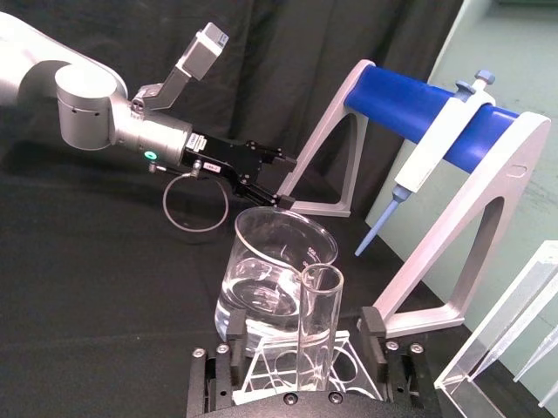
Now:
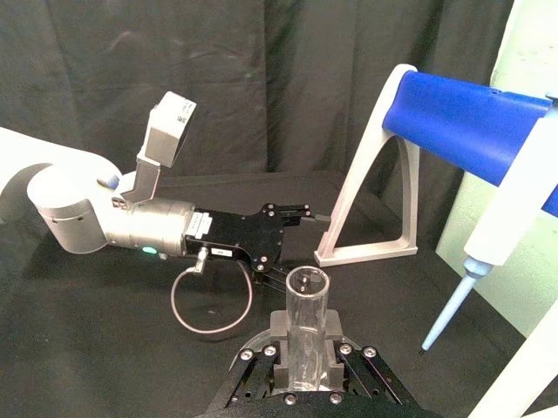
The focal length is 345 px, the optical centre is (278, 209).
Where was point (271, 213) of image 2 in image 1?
[253, 148]
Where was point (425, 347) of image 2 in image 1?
[355, 254]
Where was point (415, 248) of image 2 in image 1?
[349, 212]
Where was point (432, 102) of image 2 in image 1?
[383, 88]
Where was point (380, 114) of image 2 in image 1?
[344, 92]
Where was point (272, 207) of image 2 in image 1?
[254, 144]
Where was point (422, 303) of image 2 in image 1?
[350, 247]
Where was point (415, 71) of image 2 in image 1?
[374, 66]
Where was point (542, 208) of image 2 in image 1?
[444, 157]
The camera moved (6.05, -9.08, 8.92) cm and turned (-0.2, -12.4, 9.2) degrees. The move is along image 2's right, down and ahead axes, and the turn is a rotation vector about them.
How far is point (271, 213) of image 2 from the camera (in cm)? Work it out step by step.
In image 1: (253, 148)
Lens distortion: small
With the camera's turn undone = (253, 148) rotated by (0.2, 12.4, -9.2) degrees = (318, 145)
Disparity in y = 145 - 213 = -68 px
Pixels from centre = 145 - 209 = -64 px
Depth = (focal length × move down - pixels from centre × move ahead) / disparity = (345 × (-9.08) - (-64) × 8.92) / (-68) = (-3132.6 - (-570.88)) / (-68) = -2561.72 / (-68) = 37.7 cm
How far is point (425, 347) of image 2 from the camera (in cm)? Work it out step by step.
In image 1: (355, 254)
Lens distortion: small
With the camera's turn undone = (355, 254) rotated by (0.2, 12.4, -9.2) degrees = (445, 236)
Disparity in y = 236 - 347 = -111 px
Pixels from centre = 236 - 209 = 27 px
Depth = (focal length × move down - pixels from centre × move ahead) / disparity = (345 × (-9.08) - 27 × 8.92) / (-111) = (-3132.6 - 240.84) / (-111) = -3373.44 / (-111) = 30.4 cm
